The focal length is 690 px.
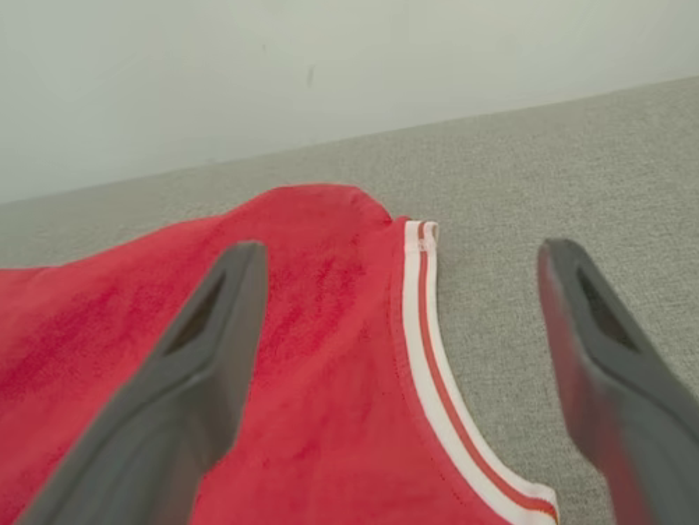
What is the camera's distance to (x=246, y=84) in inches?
23.16

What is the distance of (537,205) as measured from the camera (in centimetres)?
32.3

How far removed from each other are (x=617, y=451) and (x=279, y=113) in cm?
55.4

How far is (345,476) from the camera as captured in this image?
22.6 cm

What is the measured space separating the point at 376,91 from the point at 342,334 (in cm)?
35.7

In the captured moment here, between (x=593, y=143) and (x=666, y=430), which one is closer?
(x=666, y=430)

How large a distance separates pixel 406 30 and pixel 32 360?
391 millimetres

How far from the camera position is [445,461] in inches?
8.82

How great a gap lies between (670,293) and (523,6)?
342mm

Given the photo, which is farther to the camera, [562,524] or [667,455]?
[562,524]

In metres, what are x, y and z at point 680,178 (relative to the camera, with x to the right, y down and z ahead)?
(0.160, -0.040, 0.315)

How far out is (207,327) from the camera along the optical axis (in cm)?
9.2

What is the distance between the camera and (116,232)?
1.341 feet

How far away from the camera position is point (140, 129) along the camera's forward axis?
0.626m

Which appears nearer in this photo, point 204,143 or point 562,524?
point 562,524

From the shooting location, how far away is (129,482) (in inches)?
2.81

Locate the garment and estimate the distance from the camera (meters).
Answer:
(329, 497), 0.222 meters

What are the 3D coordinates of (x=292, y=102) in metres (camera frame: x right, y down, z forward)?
(-0.050, -0.139, 0.594)
